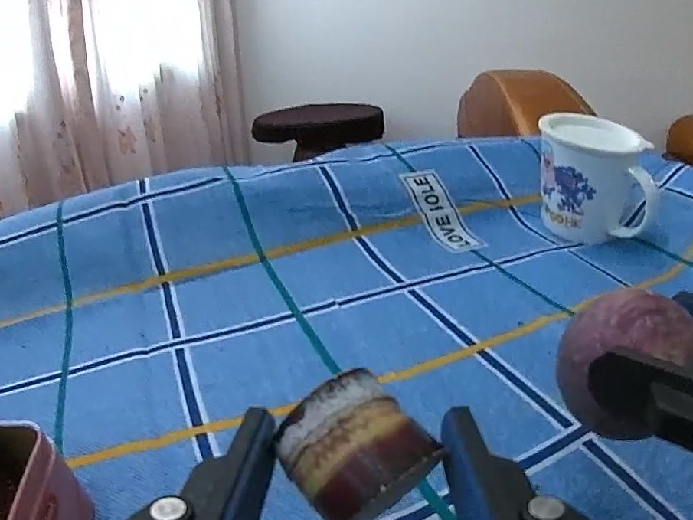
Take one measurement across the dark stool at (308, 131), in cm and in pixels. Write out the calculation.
Physical span ~ 57.2 cm
Opposite edges: (255, 141), (384, 118)
Apparent span = sqrt((384 - 255)**2 + (141 - 118)**2) = 131 px
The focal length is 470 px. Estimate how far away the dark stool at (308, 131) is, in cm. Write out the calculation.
Distance = focal length * physical span / apparent span = 470 * 57.2 / 131 = 205.2 cm
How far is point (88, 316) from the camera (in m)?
0.295
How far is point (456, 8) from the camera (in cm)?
200.7
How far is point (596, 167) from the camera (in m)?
0.329
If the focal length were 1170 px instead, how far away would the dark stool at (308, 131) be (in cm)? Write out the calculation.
Distance = focal length * physical span / apparent span = 1170 * 57.2 / 131 = 510.9 cm
